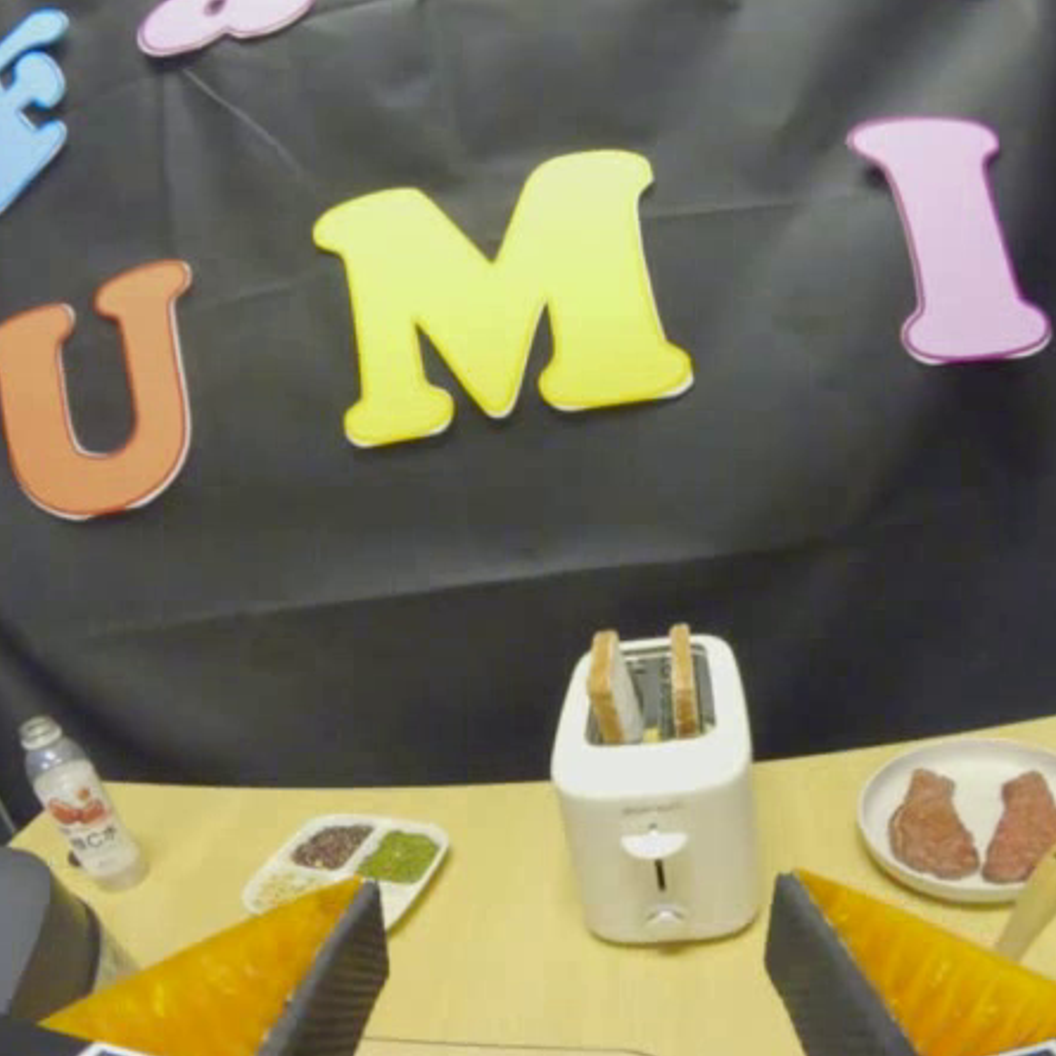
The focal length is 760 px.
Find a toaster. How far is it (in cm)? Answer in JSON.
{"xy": [653, 798], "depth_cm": 43.0}
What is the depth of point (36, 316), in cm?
69.0
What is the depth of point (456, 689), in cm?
80.9
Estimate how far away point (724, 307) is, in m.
0.683
